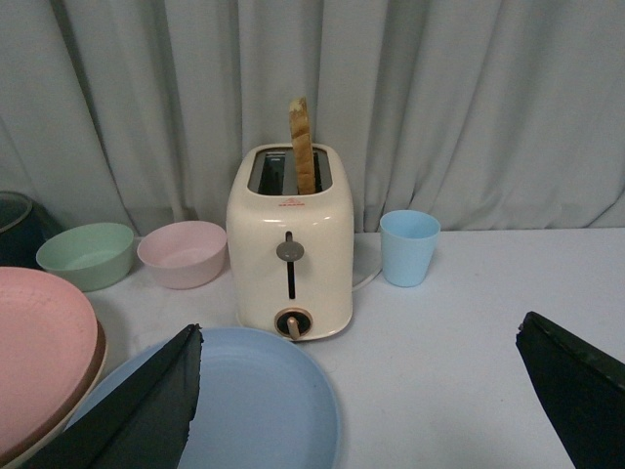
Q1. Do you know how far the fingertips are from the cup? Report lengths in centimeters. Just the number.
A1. 39.4

